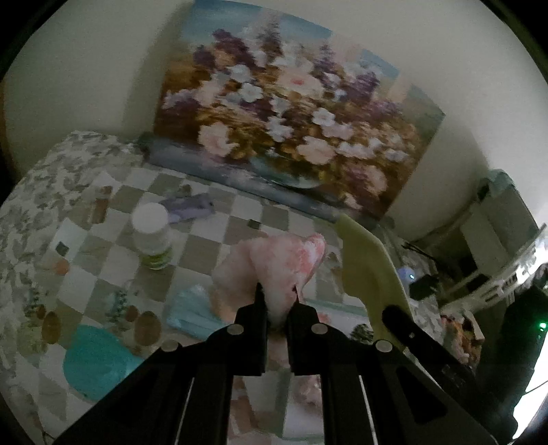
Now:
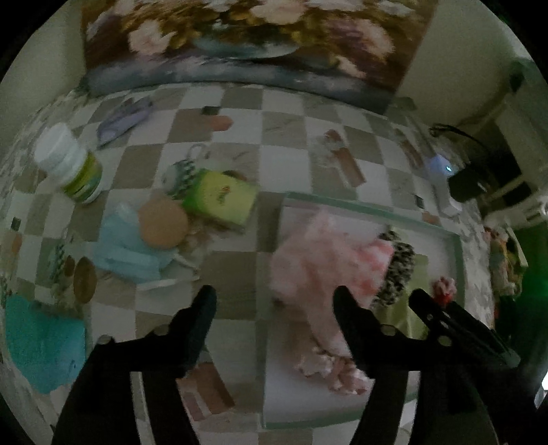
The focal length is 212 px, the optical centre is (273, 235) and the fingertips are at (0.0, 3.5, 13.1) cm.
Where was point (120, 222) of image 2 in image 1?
[194, 297]
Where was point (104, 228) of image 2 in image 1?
[180, 297]
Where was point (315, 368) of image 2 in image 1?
[315, 397]
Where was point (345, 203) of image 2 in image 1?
[335, 305]
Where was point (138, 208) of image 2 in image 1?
[206, 289]
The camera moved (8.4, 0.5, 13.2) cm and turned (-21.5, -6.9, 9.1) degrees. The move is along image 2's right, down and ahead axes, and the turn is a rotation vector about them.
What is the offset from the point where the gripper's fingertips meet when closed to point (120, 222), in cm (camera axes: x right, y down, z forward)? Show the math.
In image 1: (194, 297)
Lens distortion: too large to triangulate
Estimated depth ~ 17.3 cm
Right of the camera ~ -15.5 cm
Down from the camera ~ -1.3 cm
From the fingertips = (right, down, depth) - fingertips = (-15.5, -1.3, 17.3) - (0.0, 3.5, 13.1) = (-15.5, -4.8, 4.2) cm
If I closed now, would that point be between the fingertips? no
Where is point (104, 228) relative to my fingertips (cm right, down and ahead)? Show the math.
In image 1: (180, 297)
Lens distortion: too large to triangulate
Estimated depth ~ 16.9 cm
Right of the camera ~ -17.6 cm
Down from the camera ~ -0.7 cm
From the fingertips = (right, down, depth) - fingertips = (-17.6, -0.7, 16.9) - (0.0, 3.5, 13.1) = (-17.6, -4.2, 3.8) cm
If I closed now, would that point be between the fingertips? no
